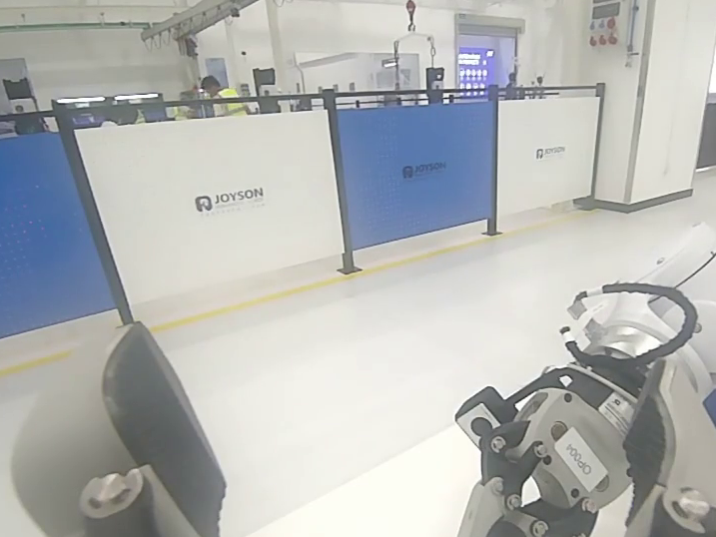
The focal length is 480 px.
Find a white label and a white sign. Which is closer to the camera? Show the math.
White label: pixel (571, 449), depth ≈ 28.0 cm
White sign: pixel (199, 204), depth ≈ 277.4 cm
Depths: 28.0 < 277.4
Closer: white label
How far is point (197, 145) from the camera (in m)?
2.65
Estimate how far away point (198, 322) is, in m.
2.85
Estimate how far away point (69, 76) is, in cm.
451.4
